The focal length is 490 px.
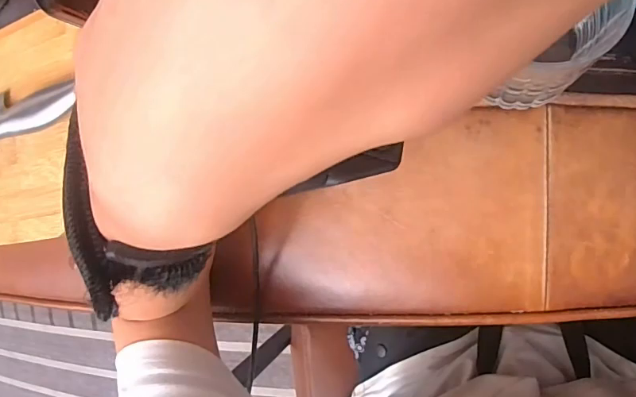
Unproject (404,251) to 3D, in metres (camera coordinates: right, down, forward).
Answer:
(0.050, 0.031, 0.278)

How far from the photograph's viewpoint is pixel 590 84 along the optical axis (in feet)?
0.791

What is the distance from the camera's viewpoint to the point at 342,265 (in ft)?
0.954

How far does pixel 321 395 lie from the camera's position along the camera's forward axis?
581 millimetres

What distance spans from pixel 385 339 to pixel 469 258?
29.6 cm

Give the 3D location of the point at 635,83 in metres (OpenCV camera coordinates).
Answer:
(0.180, -0.071, 0.234)

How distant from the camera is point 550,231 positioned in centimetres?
25.3

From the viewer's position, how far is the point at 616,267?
9.59 inches

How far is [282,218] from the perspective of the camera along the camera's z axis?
0.299 meters

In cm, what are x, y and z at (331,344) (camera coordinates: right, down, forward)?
(1.2, 17.9, 58.9)

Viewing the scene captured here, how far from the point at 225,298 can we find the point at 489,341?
0.286m

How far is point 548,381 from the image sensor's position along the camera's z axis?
41.2 cm

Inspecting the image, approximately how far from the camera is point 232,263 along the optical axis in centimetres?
31.0

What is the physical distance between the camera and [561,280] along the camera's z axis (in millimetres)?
253
